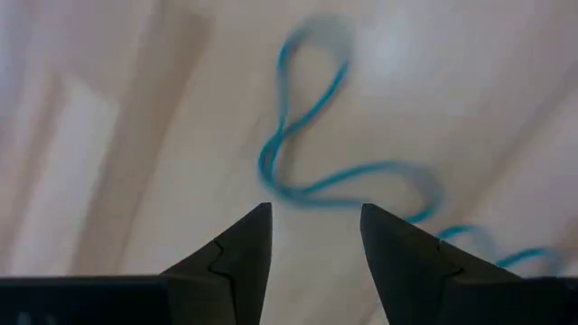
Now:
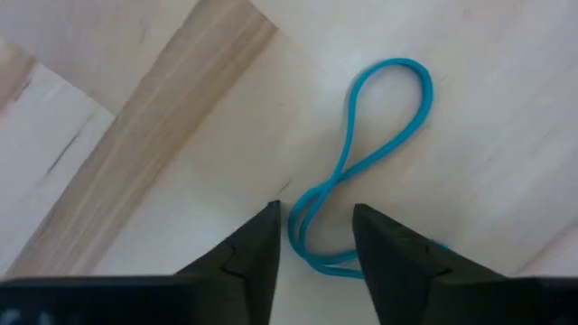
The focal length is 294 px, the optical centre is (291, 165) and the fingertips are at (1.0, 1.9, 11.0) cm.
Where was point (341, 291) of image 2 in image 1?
[319, 220]
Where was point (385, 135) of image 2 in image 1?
[313, 94]
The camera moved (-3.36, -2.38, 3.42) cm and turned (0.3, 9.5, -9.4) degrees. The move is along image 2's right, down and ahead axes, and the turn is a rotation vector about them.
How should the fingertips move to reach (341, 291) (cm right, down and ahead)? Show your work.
Match in image 1: (319, 220)
Lens distortion: small
Without the rotation = (319, 220) rotated by (-0.3, -9.5, 9.4) degrees = (261, 221)
Shift in x = 261 - 341 = -80 px
Pixels from centre = 261 - 291 = -30 px
Depth = (focal length * move right - pixels from centre * move ahead) / shift = (294 * (-3.36) - (-30) * 3.42) / (-80) = (-987.84 - (-102.6)) / (-80) = -885.24 / (-80) = 11.1 cm
Right of the camera = (x - centre x) * depth / focal length = (341 - 291) * 11.1 / 294 = 1.9 cm
Down from the camera = (y - centre y) * depth / focal length = (291 - 165) * 11.1 / 294 = 4.8 cm
Offset = (right, down, depth) - fingertips = (1.9, 4.8, 11.1) - (1.0, 1.9, 11.0) = (0.9, 2.9, 0.1) cm
Between the fingers? no
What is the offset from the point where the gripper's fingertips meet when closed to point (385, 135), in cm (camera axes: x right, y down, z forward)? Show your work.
Match in image 1: (313, 94)
Lens distortion: small
Without the rotation = (313, 94) rotated by (-0.3, -9.5, 9.4) degrees = (276, 96)
Shift in x = 276 - 385 = -109 px
Pixels from centre = 276 - 291 = -15 px
Depth = (focal length * move right - pixels from centre * move ahead) / shift = (294 * (-3.36) - (-15) * 3.42) / (-109) = (-987.84 - (-51.3)) / (-109) = -936.54 / (-109) = 8.6 cm
Right of the camera = (x - centre x) * depth / focal length = (385 - 291) * 8.6 / 294 = 2.7 cm
Down from the camera = (y - centre y) * depth / focal length = (135 - 165) * 8.6 / 294 = -0.9 cm
Offset = (right, down, depth) - fingertips = (2.7, -0.9, 8.6) - (1.0, 1.9, 11.0) = (1.7, -2.8, -2.4) cm
Between the fingers? no
